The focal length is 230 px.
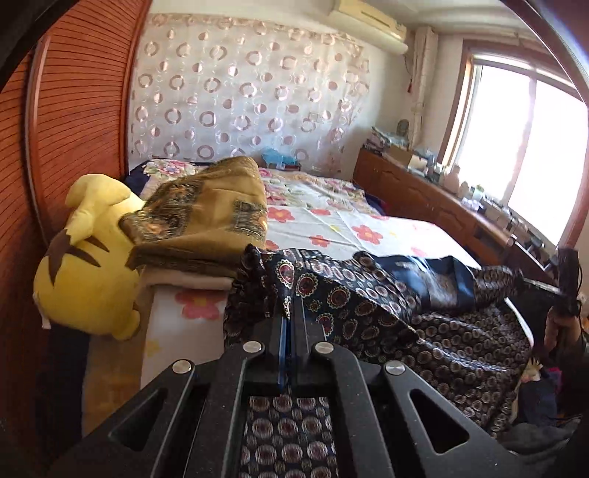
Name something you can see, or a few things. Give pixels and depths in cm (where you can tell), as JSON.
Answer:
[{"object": "wooden wardrobe", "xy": [74, 129]}, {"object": "dark patterned garment", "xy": [368, 309]}, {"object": "yellow plush toy", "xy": [85, 265]}, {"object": "folded brown-gold cloth", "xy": [206, 213], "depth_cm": 26.9}]

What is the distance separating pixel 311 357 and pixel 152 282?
0.20m

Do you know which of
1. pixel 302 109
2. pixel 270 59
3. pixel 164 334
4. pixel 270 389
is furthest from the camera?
pixel 302 109

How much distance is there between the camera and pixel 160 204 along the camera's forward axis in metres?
0.27

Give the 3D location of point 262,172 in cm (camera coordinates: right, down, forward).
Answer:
(-15.6, -45.3, 132.2)

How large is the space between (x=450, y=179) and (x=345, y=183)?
0.88m

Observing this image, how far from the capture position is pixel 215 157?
180.6cm

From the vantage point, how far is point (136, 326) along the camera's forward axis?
14.24 inches

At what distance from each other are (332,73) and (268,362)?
2.20 metres

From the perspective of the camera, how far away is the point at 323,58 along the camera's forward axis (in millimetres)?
1455

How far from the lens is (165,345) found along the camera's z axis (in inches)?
6.50

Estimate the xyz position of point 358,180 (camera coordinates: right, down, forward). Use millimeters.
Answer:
(704, -674, 2155)

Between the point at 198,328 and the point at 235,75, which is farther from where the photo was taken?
the point at 235,75

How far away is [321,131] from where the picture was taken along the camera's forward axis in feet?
6.15

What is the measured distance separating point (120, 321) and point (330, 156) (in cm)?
211.0

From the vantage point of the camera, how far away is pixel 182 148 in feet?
5.49

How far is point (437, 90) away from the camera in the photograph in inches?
54.10

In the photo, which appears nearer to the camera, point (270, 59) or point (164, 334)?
point (164, 334)
